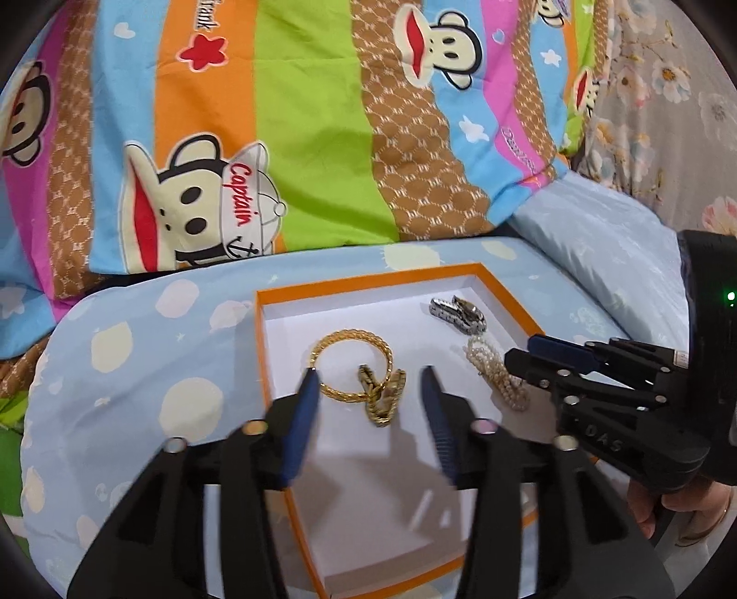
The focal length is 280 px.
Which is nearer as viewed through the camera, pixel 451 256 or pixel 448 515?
pixel 448 515

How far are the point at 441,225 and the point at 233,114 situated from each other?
0.985 ft

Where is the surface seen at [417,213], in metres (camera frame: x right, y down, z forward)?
(0.064, -0.111, 0.352)

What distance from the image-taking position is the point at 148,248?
10.13 inches

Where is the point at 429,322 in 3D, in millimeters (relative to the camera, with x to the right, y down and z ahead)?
(51, 19, 234)

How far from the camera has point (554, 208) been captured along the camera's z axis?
39.5 cm

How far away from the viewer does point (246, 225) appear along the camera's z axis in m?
0.290

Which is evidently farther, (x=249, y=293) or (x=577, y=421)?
(x=249, y=293)

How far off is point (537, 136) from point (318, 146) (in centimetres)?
52.1

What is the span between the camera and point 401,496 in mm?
132

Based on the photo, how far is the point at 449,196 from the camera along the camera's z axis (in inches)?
14.13

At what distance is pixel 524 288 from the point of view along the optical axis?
0.940 ft

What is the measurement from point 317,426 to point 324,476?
0.032 m

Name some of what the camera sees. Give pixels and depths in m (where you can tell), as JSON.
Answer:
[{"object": "silver watch", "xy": [457, 313], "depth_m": 0.234}, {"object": "pearl bracelet", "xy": [497, 377]}, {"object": "orange-rimmed box", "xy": [260, 340], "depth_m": 0.171}, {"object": "gold bracelet", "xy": [351, 367]}, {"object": "striped cartoon-monkey quilt", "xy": [322, 115], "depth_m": 0.300}, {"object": "gold watch", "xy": [383, 396], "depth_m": 0.176}]

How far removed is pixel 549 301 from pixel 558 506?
28.3 cm

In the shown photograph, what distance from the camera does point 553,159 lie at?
51.3cm

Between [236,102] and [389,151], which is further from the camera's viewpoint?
[389,151]

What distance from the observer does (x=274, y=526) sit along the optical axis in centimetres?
11.0
